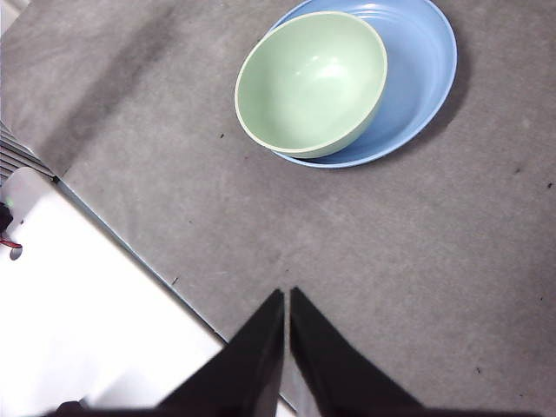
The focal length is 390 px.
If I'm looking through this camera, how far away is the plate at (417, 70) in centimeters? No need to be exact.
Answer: 37 centimetres
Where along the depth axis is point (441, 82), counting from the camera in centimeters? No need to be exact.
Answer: 34 centimetres
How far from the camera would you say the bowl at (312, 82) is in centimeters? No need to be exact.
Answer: 39 centimetres
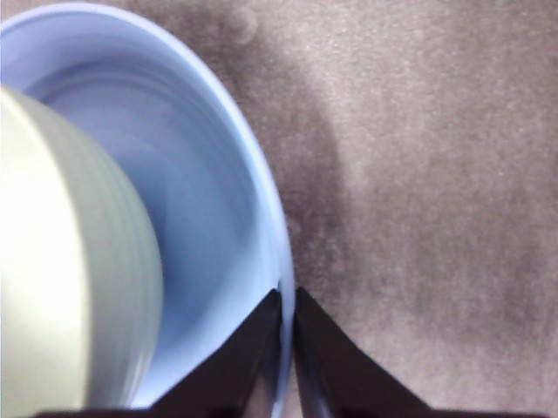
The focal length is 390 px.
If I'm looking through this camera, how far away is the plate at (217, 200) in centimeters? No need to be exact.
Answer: 15 centimetres
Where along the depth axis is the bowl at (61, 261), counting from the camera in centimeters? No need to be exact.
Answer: 11 centimetres
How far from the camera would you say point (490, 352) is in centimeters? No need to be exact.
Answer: 12 centimetres
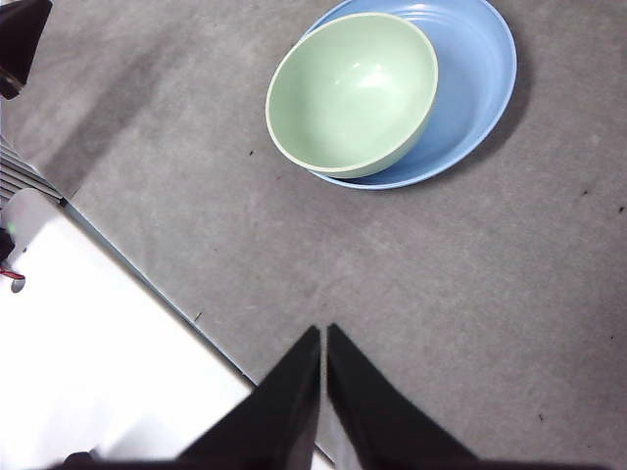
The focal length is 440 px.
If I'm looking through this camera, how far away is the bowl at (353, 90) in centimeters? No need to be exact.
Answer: 39 centimetres
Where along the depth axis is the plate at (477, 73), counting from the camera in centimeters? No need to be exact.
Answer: 36 centimetres
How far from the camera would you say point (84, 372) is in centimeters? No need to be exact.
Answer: 39 centimetres
